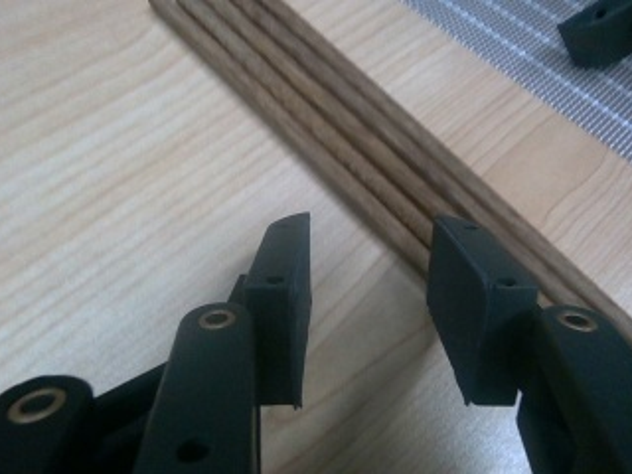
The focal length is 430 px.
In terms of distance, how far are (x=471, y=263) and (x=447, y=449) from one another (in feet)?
0.158

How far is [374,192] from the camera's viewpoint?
121mm

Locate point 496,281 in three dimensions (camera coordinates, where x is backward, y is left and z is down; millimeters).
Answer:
(-71, -30, 7)

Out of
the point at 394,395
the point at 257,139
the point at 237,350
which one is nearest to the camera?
the point at 237,350

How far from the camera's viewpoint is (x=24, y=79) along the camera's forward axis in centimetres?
14.4

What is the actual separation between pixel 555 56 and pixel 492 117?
4.0cm

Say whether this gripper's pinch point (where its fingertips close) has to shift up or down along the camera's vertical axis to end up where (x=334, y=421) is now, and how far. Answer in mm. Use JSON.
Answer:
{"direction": "down", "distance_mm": 36}

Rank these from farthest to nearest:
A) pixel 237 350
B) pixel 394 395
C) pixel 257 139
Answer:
pixel 257 139
pixel 394 395
pixel 237 350

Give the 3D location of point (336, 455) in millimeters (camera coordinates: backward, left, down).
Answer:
(-96, -5, 49)

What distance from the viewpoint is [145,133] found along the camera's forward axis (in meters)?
0.134

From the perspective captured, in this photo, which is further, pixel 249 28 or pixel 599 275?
pixel 249 28

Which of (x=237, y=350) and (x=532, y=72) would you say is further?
(x=532, y=72)

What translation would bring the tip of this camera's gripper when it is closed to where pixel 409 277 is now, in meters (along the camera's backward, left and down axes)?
(-0.001, -0.011, 0.004)

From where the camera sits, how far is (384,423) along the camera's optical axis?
98 millimetres

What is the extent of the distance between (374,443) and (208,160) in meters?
0.090

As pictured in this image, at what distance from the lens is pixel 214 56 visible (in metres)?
0.143

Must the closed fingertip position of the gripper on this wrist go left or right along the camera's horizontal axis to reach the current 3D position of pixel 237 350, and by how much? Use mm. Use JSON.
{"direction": "left", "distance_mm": 26}

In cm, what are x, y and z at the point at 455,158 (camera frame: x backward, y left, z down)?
(-12.4, -4.1, -2.3)

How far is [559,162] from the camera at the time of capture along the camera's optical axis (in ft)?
0.426

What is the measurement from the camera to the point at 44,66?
0.480 feet

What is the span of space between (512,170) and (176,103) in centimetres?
10.8

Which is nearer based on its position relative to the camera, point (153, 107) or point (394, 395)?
point (394, 395)

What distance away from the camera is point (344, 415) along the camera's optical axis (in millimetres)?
99

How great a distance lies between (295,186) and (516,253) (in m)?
0.064

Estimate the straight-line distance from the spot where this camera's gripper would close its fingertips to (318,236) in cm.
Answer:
1.7

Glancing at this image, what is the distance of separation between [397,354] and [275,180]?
0.060 m

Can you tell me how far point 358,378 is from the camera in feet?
0.337
